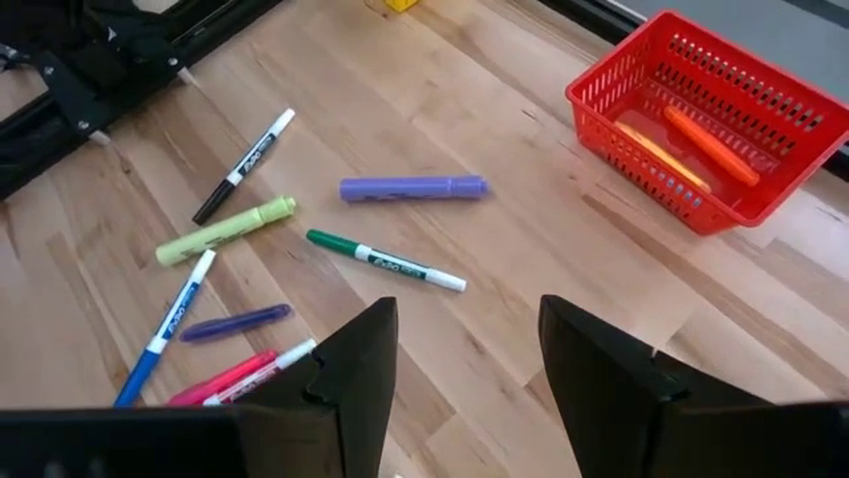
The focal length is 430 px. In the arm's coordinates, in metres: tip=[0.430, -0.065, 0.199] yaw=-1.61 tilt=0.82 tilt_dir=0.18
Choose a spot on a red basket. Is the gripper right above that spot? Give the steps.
Red basket: at (710, 121)
Where the gripper would land: (514, 390)
Offset right in the picture ≈ 0.172 m
Offset up in the picture ≈ 0.202 m
Picture right, in the arm's axes = (cos(yaw), sin(yaw)) = (cos(-1.61), sin(-1.61)) = (-0.039, -0.999)
Picture up, in the arm's axes = (-sin(yaw), cos(yaw)) = (0.999, -0.039)
Move = offset right * picture right + offset up * picture up = 0.172 * (-0.039, -0.999) + 0.202 * (0.999, -0.039) = (0.195, -0.180) m
Target = tip + move = (0.430, -0.065) + (0.195, -0.180) = (0.625, -0.245) m
Distance to move = sqrt(0.195^2 + (-0.180)^2) = 0.265 m
Lined up (within 0.02 m)? 0.265 >= 0.02, so no
